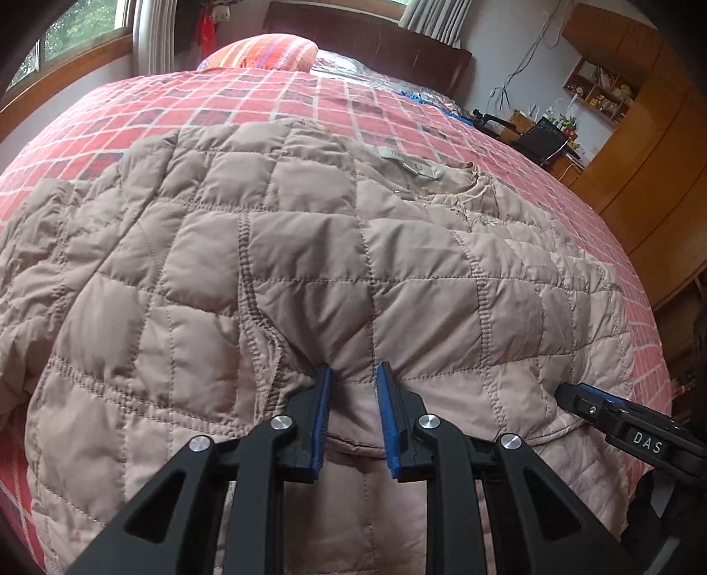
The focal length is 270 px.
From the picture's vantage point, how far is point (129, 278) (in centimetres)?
9.4

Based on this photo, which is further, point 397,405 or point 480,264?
point 480,264

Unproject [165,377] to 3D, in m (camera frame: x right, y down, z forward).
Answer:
(-0.071, 0.029, 0.083)

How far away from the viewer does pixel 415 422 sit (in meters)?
0.08

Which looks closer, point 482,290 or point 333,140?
point 482,290

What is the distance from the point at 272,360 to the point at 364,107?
1.131 ft

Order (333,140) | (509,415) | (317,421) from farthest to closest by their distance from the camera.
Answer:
(333,140)
(509,415)
(317,421)

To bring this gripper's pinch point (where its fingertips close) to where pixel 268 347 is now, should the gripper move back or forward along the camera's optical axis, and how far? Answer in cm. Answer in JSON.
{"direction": "back", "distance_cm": 2.7}

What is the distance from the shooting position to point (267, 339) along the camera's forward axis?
10.5cm

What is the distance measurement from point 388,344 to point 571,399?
137 millimetres

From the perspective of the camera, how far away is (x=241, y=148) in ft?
0.52

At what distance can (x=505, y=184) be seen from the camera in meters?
0.29

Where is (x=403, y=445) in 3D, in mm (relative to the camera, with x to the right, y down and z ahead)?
(16, 43, 72)

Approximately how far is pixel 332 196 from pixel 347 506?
0.16 meters

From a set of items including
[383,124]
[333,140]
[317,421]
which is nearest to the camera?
[317,421]

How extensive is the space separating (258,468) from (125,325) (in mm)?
83

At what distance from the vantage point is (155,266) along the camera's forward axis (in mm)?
102

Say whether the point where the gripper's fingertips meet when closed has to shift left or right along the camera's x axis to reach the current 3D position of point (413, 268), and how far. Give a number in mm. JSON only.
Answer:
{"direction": "right", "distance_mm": 30}

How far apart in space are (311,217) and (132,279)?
94 mm

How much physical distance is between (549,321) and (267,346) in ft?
0.54

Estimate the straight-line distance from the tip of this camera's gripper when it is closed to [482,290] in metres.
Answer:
0.08

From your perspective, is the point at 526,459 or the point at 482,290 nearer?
the point at 526,459

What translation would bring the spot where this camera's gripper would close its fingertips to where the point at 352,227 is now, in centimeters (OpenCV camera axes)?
(0.1, -7.1, 0.1)

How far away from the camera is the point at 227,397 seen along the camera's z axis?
0.292 feet

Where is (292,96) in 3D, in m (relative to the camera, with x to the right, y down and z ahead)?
(-0.076, -0.261, 0.269)

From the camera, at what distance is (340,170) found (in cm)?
17.4

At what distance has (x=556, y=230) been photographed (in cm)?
23.9
